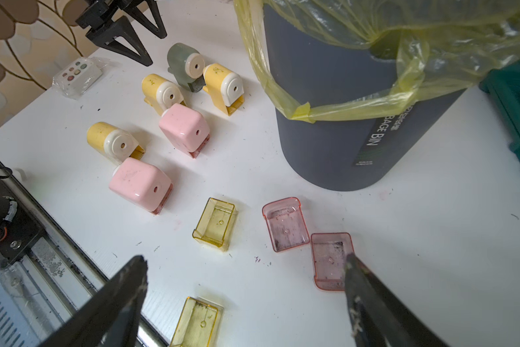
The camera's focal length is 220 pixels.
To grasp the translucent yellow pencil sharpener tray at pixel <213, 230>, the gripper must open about 2.1 inches.
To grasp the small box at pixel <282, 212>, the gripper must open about 2.1 inches.
